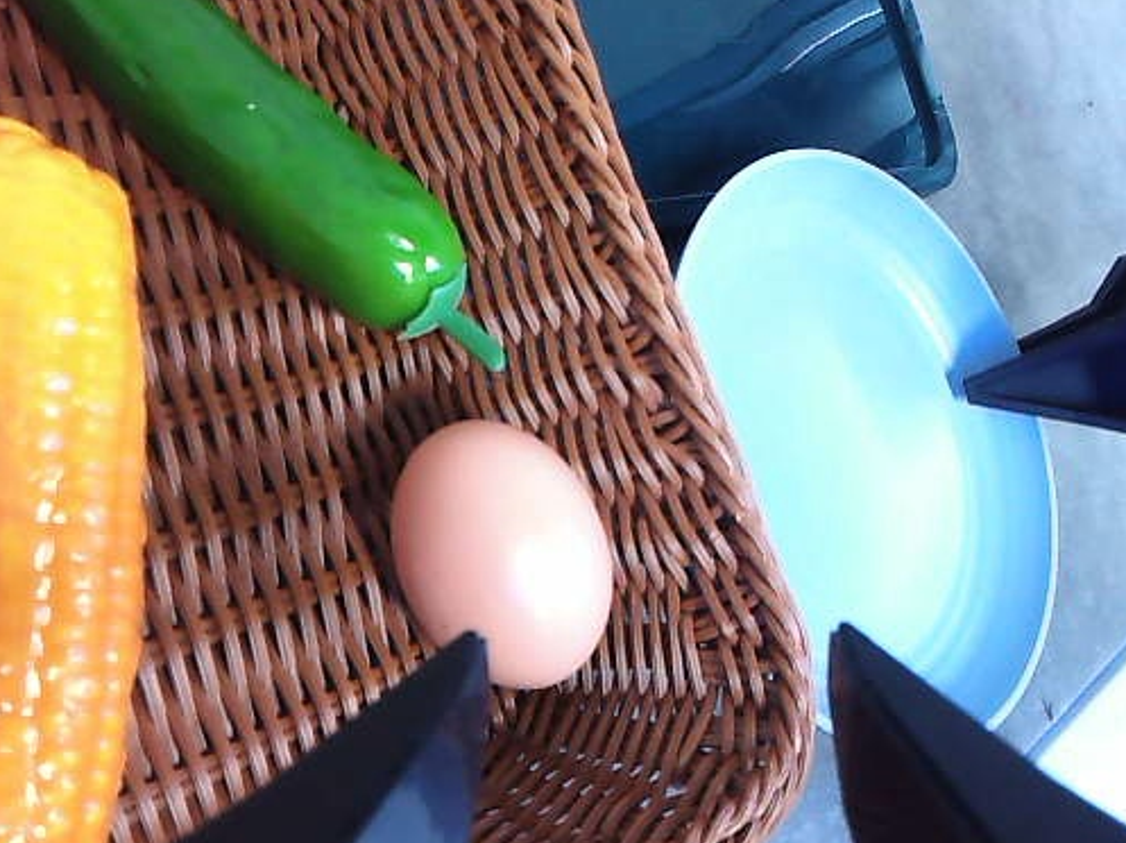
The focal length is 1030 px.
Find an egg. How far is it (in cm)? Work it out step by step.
Position in the image: (499, 542)
Edges: (502, 424), (502, 685)
Span in pixels = 685 − 424 = 261 px
Physical span ≈ 5.5 cm
Depth = focal length × physical span ÷ span in pixels = 1030 × 5.5 ÷ 261 = 21.7 cm
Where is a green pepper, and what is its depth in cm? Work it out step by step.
Position in the image: (338, 216)
Edges: (173, 169), (272, 64)
Span in pixels = √((272 − 173)² + (169 − 64)²) = 144 px
Physical span ≈ 2.9 cm
Depth = focal length × physical span ÷ span in pixels = 1030 × 2.9 ÷ 144 = 20.7 cm
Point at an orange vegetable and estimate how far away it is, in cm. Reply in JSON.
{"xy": [32, 463], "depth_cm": 14.7}
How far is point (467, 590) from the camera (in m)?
0.208
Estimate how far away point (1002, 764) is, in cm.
9.1
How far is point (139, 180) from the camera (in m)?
0.214
